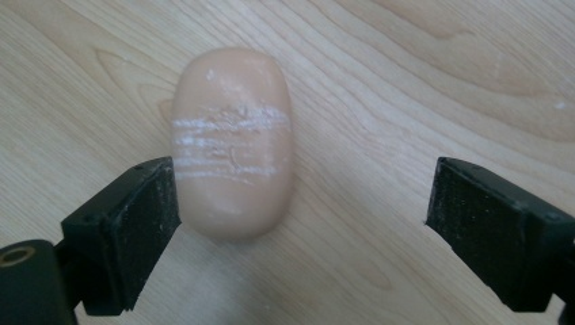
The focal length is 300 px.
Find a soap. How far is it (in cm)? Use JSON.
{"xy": [232, 138], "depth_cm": 12.9}
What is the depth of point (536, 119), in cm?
15.0
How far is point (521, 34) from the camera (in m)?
0.15
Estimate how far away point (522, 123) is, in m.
0.15
